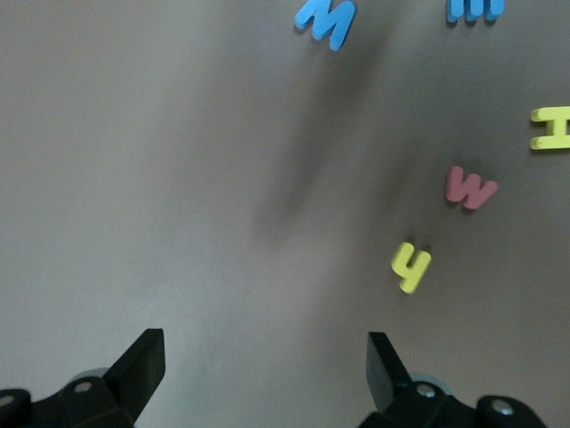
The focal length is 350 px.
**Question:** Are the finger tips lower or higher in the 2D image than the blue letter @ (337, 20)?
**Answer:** In the 2D image, the finger tips appear lower than the blue letter @ (337, 20).

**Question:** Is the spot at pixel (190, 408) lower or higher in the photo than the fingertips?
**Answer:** In the photo, the spot at pixel (190, 408) appears lower than the fingertips.

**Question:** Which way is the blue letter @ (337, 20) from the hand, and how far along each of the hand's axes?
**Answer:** Roughly 4.5 cm to the right, 19.5 cm up and 9.8 cm forward.

